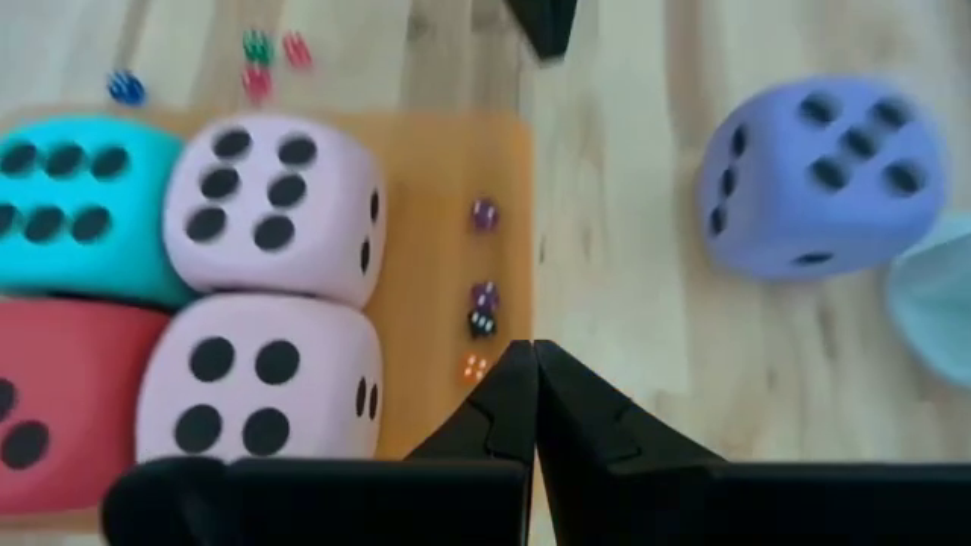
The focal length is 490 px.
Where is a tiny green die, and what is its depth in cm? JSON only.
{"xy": [258, 46], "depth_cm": 31.7}
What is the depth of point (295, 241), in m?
0.202
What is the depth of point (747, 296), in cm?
28.3
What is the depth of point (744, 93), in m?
0.323
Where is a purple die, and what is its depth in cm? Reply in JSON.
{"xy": [824, 181], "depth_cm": 21.5}
